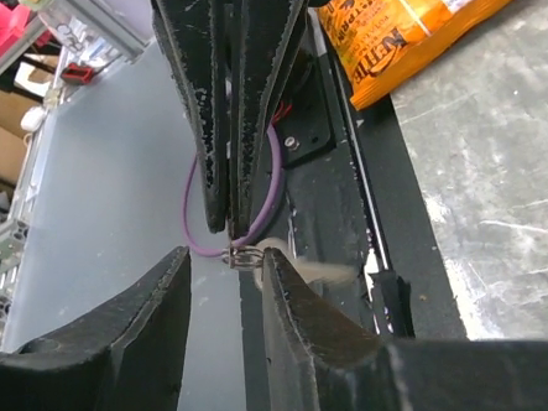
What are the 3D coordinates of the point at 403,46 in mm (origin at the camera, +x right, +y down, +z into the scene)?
(102, -126, 387)

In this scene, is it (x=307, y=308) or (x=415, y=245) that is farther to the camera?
(x=415, y=245)

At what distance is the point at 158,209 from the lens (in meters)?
0.523

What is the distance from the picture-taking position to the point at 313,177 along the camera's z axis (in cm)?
41.3

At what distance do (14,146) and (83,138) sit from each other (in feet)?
5.628

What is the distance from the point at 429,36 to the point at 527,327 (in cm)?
22.1

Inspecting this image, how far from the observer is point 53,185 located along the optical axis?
27.94 inches

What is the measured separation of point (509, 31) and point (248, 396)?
330mm

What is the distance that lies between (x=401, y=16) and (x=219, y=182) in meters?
0.318

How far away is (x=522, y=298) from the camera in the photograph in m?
0.283

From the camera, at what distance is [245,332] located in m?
0.381

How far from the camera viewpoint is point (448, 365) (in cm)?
3.4

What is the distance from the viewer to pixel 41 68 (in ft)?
5.585

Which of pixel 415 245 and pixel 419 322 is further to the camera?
pixel 415 245

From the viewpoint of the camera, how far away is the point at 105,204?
59.4 centimetres

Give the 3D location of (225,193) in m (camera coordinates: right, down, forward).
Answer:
(-0.013, -0.003, 0.133)

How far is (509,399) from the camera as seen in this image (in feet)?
0.107

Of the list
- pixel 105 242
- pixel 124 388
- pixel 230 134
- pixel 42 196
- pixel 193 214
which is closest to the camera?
pixel 124 388

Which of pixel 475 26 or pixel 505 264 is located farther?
pixel 475 26

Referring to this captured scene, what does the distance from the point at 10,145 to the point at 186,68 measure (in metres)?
2.370

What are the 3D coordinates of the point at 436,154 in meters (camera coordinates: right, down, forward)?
(0.116, -0.037, 0.358)

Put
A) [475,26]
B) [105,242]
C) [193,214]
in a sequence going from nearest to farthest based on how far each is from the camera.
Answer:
1. [475,26]
2. [193,214]
3. [105,242]

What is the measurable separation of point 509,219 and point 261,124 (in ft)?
0.780
